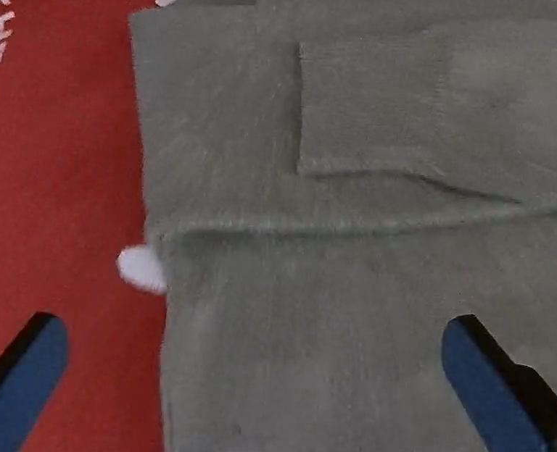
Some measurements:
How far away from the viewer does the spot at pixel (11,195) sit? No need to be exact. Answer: 26 centimeters from the camera.
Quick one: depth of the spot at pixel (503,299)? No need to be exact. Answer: Looks like 19 centimeters.
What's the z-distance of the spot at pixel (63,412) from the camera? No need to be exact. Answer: That's 22 centimeters.
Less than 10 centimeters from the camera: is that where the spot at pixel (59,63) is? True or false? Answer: False
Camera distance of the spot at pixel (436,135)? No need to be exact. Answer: Around 21 centimeters.
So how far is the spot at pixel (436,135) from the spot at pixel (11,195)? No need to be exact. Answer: Around 26 centimeters.
